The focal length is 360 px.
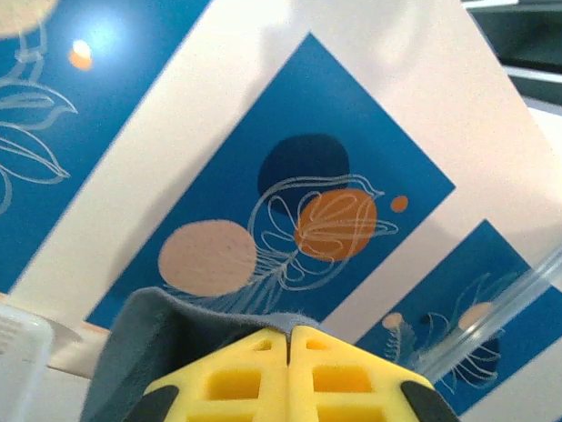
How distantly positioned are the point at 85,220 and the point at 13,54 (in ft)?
0.776

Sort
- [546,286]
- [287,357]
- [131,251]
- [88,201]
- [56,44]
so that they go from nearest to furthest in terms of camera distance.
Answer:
[287,357], [56,44], [88,201], [131,251], [546,286]

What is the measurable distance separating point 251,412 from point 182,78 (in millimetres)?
494

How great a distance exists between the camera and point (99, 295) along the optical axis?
0.618 m

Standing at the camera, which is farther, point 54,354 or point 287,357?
point 54,354

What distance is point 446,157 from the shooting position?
653 mm

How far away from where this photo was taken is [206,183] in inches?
22.32

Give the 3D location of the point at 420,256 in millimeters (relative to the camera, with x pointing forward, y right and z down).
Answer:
(758, 298, 98)

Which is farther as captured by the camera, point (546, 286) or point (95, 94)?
point (546, 286)

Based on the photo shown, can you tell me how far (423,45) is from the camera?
543mm

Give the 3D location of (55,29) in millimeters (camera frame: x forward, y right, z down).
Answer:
(428, -270, -218)

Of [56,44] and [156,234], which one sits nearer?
[56,44]

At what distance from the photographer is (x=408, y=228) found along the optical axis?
712 mm

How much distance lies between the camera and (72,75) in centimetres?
45.3

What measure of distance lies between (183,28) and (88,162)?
228mm

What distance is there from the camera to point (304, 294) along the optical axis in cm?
72.9

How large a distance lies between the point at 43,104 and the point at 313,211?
1.410ft

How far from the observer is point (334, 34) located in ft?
1.657

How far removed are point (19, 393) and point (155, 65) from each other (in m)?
0.502

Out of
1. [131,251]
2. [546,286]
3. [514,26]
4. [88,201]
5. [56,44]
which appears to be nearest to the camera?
[56,44]

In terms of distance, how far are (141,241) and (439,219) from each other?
568mm

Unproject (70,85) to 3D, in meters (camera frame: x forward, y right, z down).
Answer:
(0.459, -0.271, -0.161)

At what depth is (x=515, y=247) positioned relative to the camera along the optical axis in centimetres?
81.8
